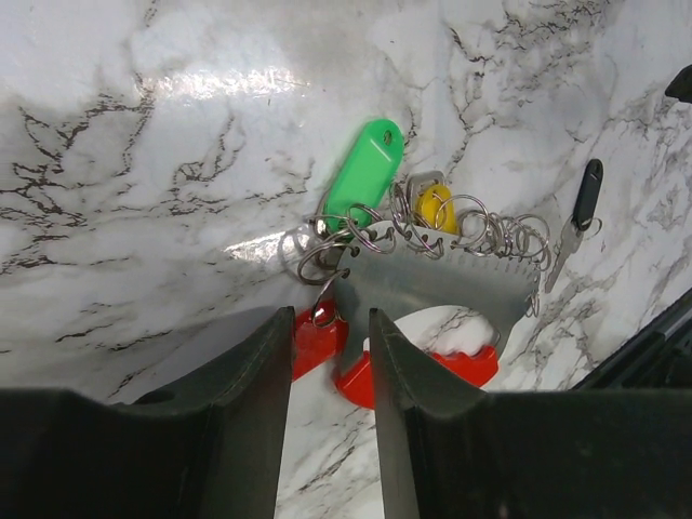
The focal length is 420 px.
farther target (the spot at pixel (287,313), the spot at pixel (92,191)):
spot at pixel (287,313)
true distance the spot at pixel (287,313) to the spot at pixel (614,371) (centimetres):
37.2
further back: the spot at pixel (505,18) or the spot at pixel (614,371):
spot at pixel (614,371)
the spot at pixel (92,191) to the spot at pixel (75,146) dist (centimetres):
1.2
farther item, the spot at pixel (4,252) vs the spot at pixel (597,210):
spot at pixel (597,210)
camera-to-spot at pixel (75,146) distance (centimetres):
10.8
